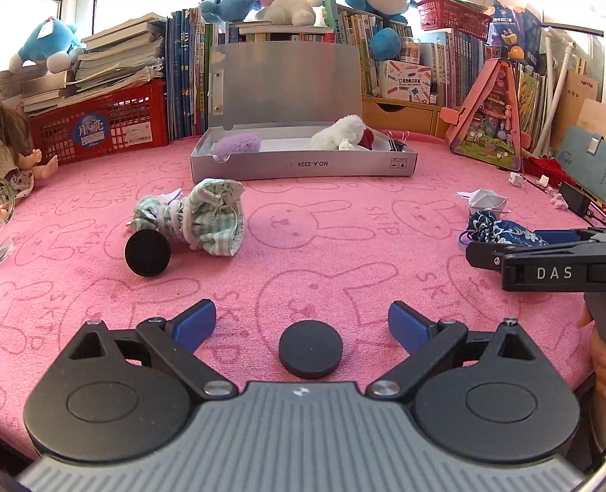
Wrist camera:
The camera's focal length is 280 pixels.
(1) Find the distance between the box located at [303, 167] and the camera.
[A] 33.7 cm
[B] 109.6 cm
[C] 60.8 cm
Solution: A
(2) Distance of the pink cloth located at [341, 235] from the lens?
[A] 23.8 cm
[B] 12.3 cm
[C] 6.4 cm
Solution: A
(3) How far is the surface at [236, 120] from where the picture was taken?
[A] 52.0 cm
[B] 77.3 cm
Solution: A
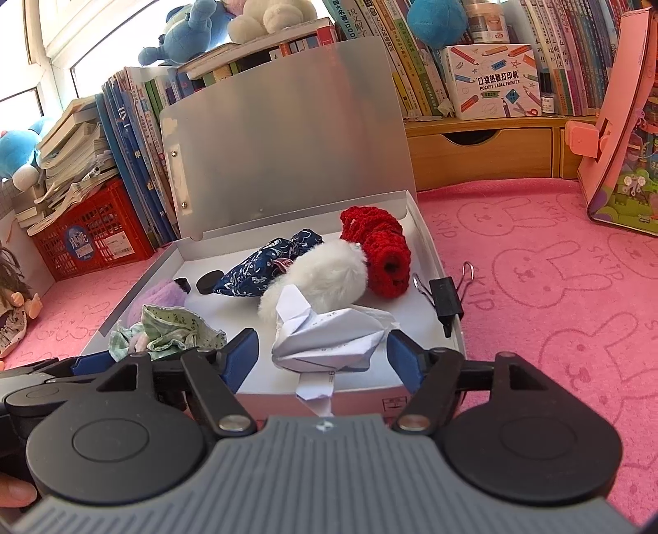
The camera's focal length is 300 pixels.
(4) Find the distance between the black binder clip located at [446, 300] and the camera.
[A] 32.7 cm
[B] 16.6 cm
[C] 8.5 cm
[D] 64.2 cm
Solution: B
(5) Distance of the surface at [480, 207] from the lens?
[A] 31.5 cm
[B] 18.4 cm
Solution: A
(6) How far is the surface at [366, 111] from where the picture was taken?
[A] 31.0 cm
[B] 61.1 cm
Solution: A
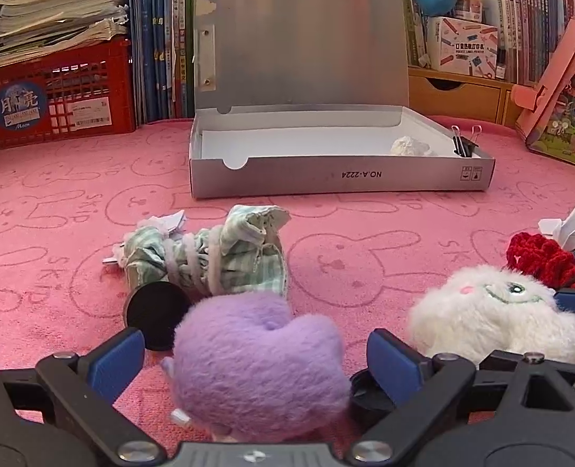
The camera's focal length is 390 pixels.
(7) Find the distance between the surface at [469, 193] and the camera.
[A] 95.5 cm
[B] 59.4 cm
[C] 37.0 cm
Solution: C
(8) Distance of the black disc located at [157, 314] from the lens?
[A] 17.5 cm
[B] 8.6 cm
[C] 35.8 cm
Solution: A
(9) How far is the white plush located at [500, 311] from where the picture was taken?
[A] 15.7 cm
[B] 33.2 cm
Solution: A
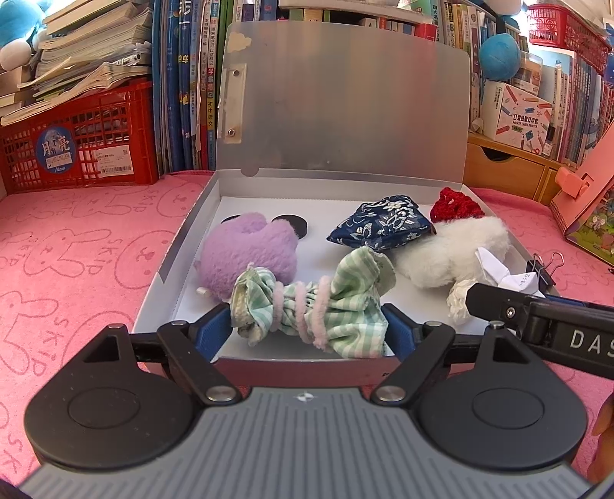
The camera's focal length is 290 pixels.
(10) Find the distance between the shallow white box located at [184, 246] and the camera.
[A] 20.1 cm
[B] 28.5 cm
[C] 14.2 cm
Solution: A
(11) Distance of the surface at [321, 140] from the lens?
[A] 18.4 cm
[B] 58.8 cm
[C] 32.9 cm
Solution: C
(12) How far is the white fluffy toy located at [453, 253] from where the picture was taken?
[A] 12.3 cm
[B] 8.1 cm
[C] 5.4 cm
[D] 18.6 cm
Solution: D
